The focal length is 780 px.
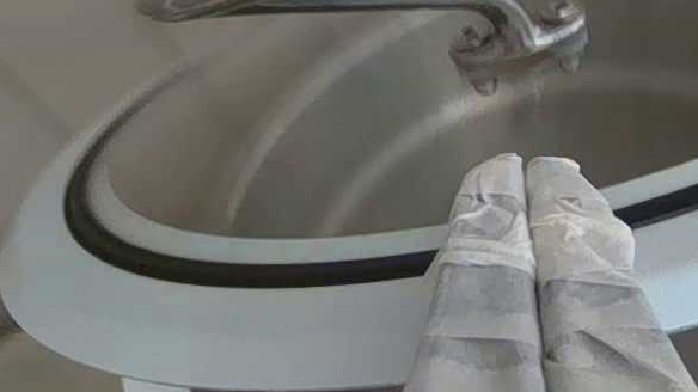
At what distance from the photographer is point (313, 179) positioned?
422mm

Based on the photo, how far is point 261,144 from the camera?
398mm

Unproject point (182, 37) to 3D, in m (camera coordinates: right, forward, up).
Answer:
(-0.092, 0.465, 0.089)

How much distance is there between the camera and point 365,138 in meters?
0.439

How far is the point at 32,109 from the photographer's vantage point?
1.519 feet

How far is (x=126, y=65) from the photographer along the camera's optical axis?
18.42 inches

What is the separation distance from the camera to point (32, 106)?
46.2 cm

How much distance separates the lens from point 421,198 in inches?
17.57

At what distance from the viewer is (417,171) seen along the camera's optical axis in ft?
1.488

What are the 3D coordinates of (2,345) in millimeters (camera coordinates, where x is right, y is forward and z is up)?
(-209, 508, -93)

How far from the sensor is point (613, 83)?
417 mm
